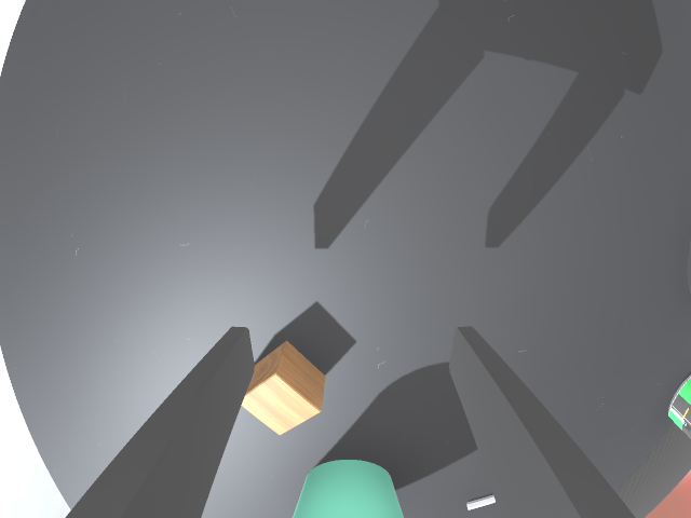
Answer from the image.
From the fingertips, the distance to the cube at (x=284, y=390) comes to 4.1 centimetres.
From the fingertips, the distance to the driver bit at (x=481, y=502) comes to 20.2 centimetres.
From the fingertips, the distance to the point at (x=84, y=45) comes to 19.6 centimetres.
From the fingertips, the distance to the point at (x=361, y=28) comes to 12.1 centimetres.
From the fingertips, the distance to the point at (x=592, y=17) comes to 19.4 centimetres.
